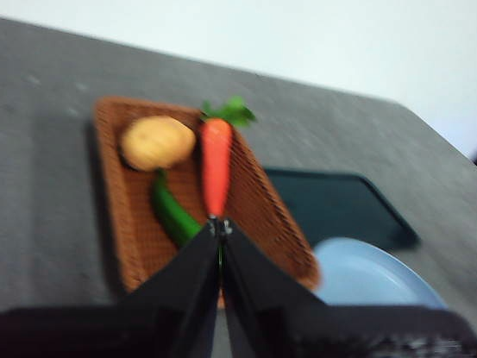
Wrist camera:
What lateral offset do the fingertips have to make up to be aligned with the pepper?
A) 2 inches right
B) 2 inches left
B)
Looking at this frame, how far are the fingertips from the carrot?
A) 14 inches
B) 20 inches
A)
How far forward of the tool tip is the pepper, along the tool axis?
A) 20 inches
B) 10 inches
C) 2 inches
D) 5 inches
B)
